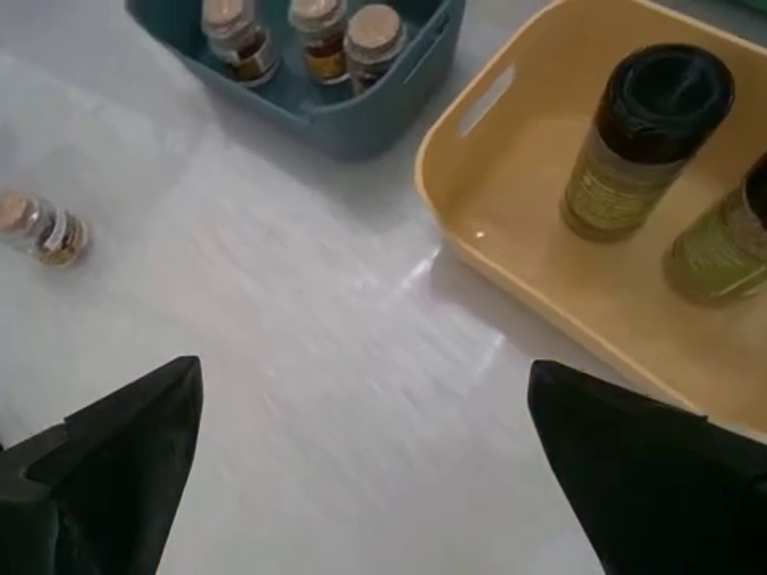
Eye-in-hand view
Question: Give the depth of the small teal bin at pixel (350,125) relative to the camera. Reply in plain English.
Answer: Looks like 287 millimeters.

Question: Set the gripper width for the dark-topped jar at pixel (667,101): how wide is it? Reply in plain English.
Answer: About 42 millimeters.

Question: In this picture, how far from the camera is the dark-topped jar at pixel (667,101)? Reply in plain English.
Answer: The depth is 196 millimeters.

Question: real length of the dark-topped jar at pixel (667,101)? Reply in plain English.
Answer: It's 102 millimeters long.

